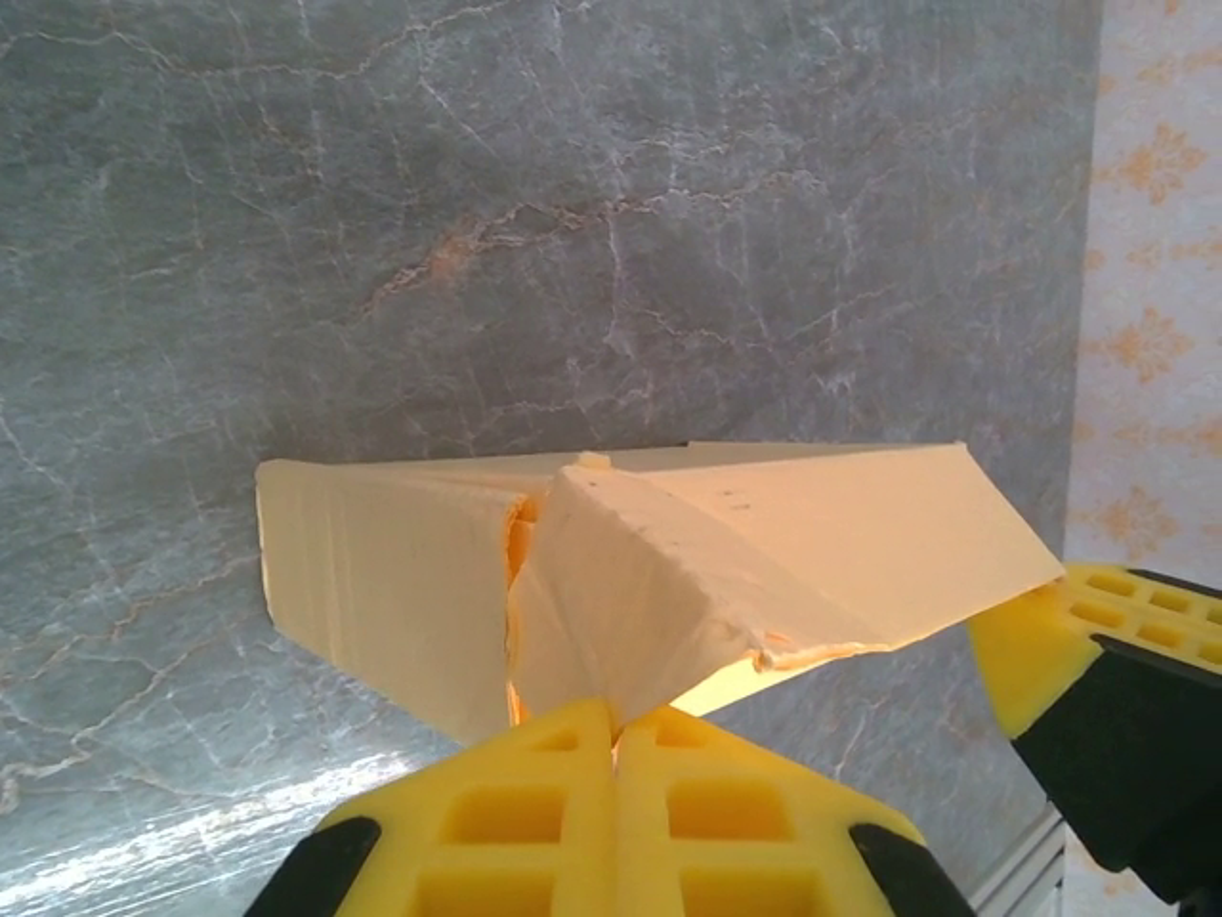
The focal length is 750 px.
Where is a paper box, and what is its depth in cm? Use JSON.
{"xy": [489, 591], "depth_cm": 11.8}
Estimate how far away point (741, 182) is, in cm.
28.7
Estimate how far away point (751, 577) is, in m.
0.103
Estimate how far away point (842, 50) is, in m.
0.328
